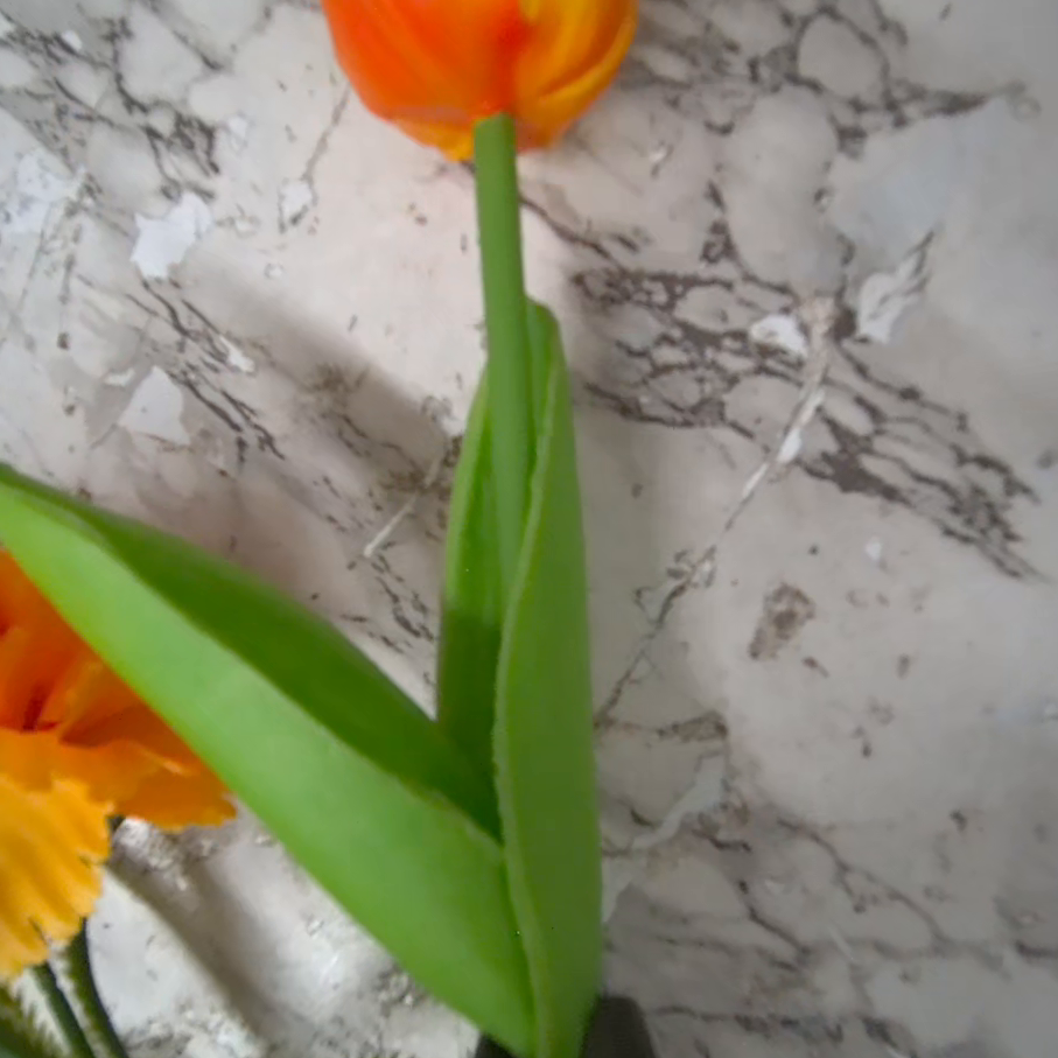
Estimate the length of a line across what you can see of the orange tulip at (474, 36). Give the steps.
Real size: about 3.2 cm
Opposite edges: (333, 36), (632, 36)
Size in the image = 632 - 333 = 299 px
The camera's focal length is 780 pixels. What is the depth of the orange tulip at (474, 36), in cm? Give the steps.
Depth = focal length * real size / size in the image = 780 * 3.2 / 299 = 8.3 cm
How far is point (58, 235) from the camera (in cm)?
11.3
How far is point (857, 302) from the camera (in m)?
0.103
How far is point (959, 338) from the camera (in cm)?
10.2
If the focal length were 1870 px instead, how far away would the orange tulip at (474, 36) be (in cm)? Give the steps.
Depth = focal length * real size / size in the image = 1870 * 3.2 / 299 = 20.0 cm
